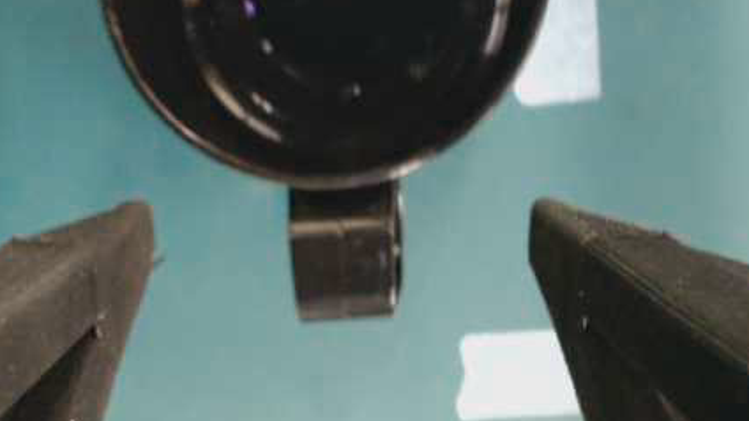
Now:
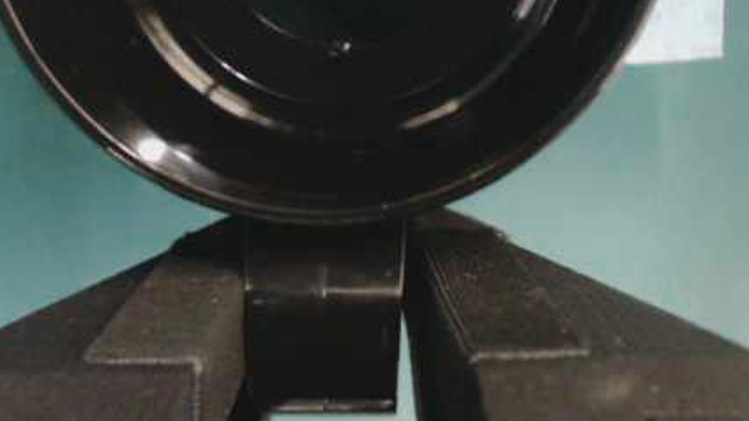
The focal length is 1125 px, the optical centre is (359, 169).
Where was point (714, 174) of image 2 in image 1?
[598, 185]
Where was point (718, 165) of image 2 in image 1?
[600, 178]
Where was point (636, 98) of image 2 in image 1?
[537, 129]
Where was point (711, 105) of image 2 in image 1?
[592, 133]
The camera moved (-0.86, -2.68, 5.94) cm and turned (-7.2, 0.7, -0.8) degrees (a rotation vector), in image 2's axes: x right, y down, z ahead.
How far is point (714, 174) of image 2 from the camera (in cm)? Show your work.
Match in image 1: (598, 185)
Lens distortion: small
With the camera's turn undone = (598, 185) rotated by (7.2, -0.7, 0.8) degrees = (586, 47)
Shift in x = 586 − 714 = -128 px
Pixels from centre = 586 − 359 = 227 px
Depth = (focal length × move right − pixels from centre × move ahead) / shift = (1125 × (-0.86) − 227 × 5.94) / (-128) = (-967.5 − 1348.38) / (-128) = -2315.88 / (-128) = 18.1 cm
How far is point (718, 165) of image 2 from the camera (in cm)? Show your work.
Match in image 1: (600, 178)
Lens distortion: small
With the camera's turn undone = (600, 178) rotated by (7.2, -0.7, 0.8) degrees = (588, 39)
Shift in x = 588 − 718 = -130 px
Pixels from centre = 588 − 359 = 229 px
Depth = (focal length × move right − pixels from centre × move ahead) / shift = (1125 × (-0.86) − 229 × 5.94) / (-130) = (-967.5 − 1360.26) / (-130) = -2327.76 / (-130) = 17.9 cm
